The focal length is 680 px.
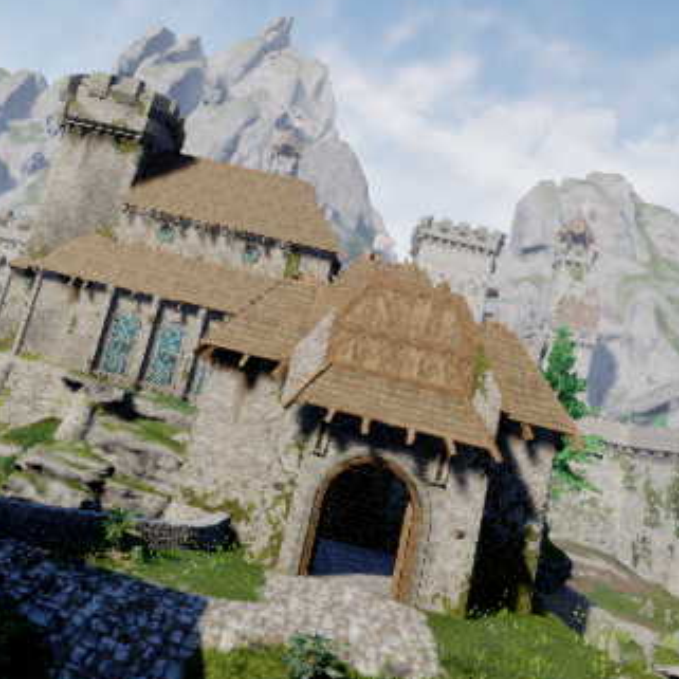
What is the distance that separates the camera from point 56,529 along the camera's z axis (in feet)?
57.1

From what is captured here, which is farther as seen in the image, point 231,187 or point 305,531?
point 231,187

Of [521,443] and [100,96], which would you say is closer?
[521,443]

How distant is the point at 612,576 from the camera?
2976 inches

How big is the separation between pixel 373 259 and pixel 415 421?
44.2 ft

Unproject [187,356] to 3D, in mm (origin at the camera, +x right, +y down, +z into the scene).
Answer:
(-9433, 900, 41165)

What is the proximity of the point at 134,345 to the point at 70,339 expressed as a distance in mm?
4062

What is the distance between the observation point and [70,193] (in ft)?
148

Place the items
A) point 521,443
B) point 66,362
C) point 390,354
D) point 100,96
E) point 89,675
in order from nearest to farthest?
point 89,675
point 390,354
point 521,443
point 66,362
point 100,96

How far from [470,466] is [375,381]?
3.65m

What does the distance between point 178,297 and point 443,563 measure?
26.2 m

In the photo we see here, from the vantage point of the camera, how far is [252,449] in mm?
23601

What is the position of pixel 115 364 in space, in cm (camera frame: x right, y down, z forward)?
(-1400, 146, 4140)

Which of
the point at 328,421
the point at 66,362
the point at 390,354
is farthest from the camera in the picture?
the point at 66,362

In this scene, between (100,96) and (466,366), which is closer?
(466,366)

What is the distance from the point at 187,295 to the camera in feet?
137

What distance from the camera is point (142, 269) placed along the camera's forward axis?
4240cm

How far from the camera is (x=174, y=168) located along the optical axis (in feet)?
157

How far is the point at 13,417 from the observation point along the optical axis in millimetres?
39665

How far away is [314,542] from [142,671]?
28.1ft

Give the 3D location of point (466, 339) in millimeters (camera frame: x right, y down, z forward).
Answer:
(3786, -112, 21272)

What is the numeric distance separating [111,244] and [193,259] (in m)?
5.58

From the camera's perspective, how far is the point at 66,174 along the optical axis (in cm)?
4527
